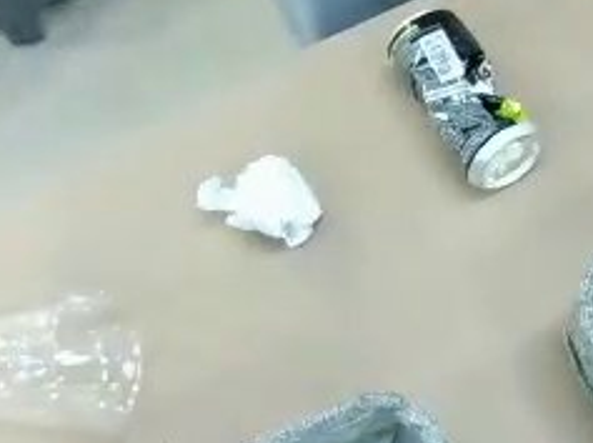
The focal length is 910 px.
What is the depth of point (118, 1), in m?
1.809
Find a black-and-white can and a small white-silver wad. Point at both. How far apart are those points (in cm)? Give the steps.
Black-and-white can: at (464, 103), depth ~ 53.3 cm
Small white-silver wad: at (263, 198), depth ~ 51.9 cm
Offset in the image plane ~ 13.0 cm
Depth offset = 53.3 - 51.9 = 1.4 cm
Distance = sqrt(offset in the image plane**2 + depth offset**2) = sqrt(13.0**2 + 1.4**2) = 13.1 cm
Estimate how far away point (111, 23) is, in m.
1.784
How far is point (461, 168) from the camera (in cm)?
55.8
